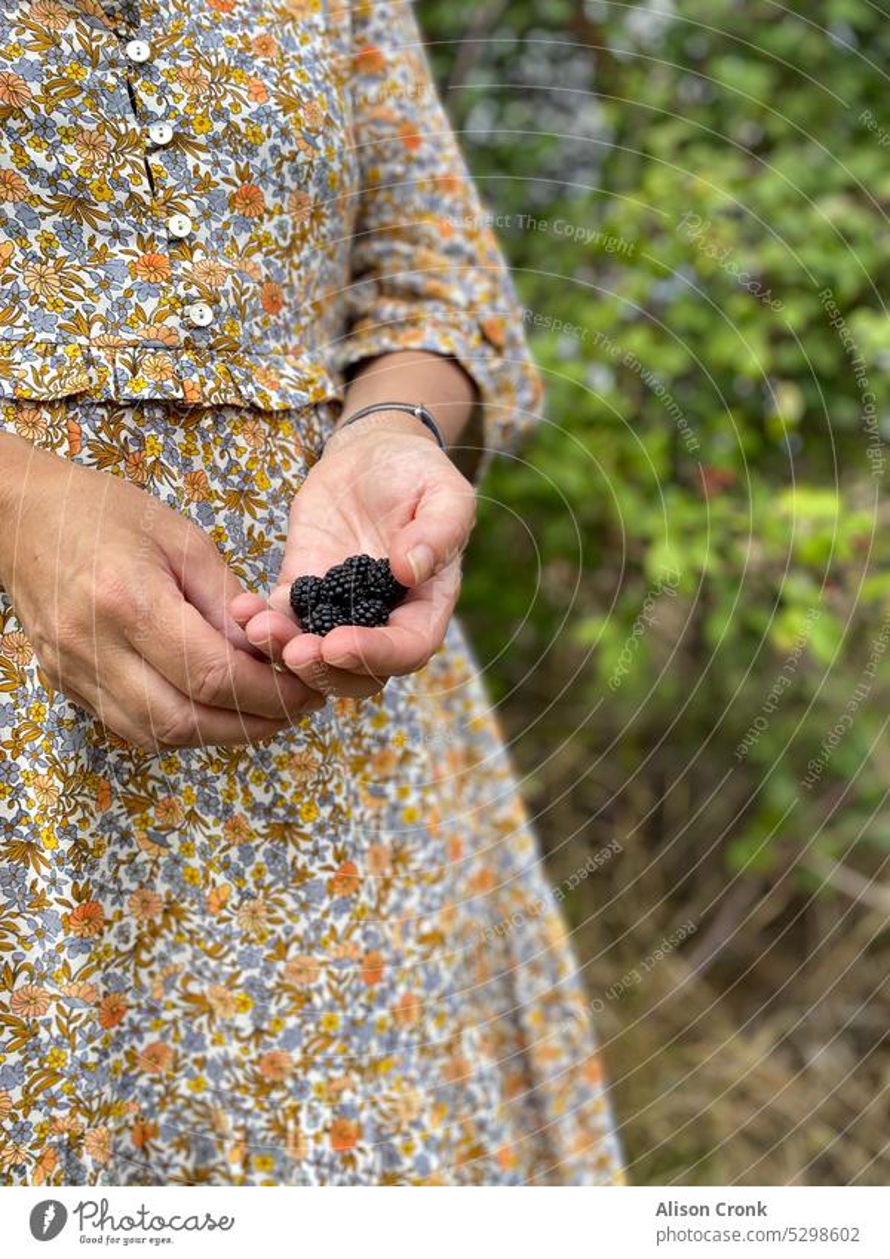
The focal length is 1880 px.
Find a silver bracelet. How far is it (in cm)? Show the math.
Location: (407, 410)
Opposite edges: (356, 411), (438, 426)
Apparent span = sqrt((438 - 356)^2 + (426 - 411)^2) = 83 px
Actual span: about 4.8 cm
Distance from the camera = focal length * actual span / apparent span = 1880 * 4.8 / 83 = 108.7 cm
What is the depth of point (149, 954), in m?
1.036
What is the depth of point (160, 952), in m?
1.037
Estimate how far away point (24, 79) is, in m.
0.932
